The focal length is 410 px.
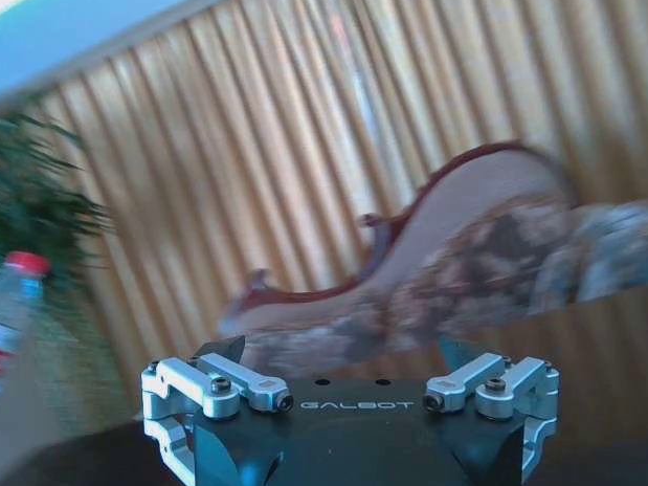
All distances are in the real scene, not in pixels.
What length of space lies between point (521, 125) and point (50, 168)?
8.182 ft

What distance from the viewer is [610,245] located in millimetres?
1005

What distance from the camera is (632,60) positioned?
202.8cm

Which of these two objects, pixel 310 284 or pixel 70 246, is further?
pixel 310 284

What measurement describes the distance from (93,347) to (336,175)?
1.54 metres

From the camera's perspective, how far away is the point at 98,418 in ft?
6.56

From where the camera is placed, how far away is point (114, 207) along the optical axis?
2.56 metres

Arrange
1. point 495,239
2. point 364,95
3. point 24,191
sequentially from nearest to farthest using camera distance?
point 495,239 → point 24,191 → point 364,95

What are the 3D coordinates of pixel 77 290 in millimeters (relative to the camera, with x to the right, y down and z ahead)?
(-1259, 244, 2078)

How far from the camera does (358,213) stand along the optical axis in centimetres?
231.0

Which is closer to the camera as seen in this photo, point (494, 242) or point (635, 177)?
point (494, 242)

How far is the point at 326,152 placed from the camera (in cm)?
230.7

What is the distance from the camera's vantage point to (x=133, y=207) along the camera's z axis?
2542 millimetres

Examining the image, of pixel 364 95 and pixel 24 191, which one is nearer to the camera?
pixel 24 191

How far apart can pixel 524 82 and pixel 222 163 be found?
1.71 m

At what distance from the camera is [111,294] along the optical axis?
2638 millimetres

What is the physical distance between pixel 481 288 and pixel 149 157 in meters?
2.04

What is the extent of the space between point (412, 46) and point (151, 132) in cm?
158.5

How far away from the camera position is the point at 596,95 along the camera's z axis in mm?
2079

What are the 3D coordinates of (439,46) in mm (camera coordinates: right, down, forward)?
(610, -1041, 2173)

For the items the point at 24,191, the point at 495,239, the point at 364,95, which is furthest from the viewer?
the point at 364,95

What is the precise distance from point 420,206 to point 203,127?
1400mm

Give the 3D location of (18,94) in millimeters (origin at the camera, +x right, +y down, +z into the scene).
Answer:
(-1792, -870, 2392)
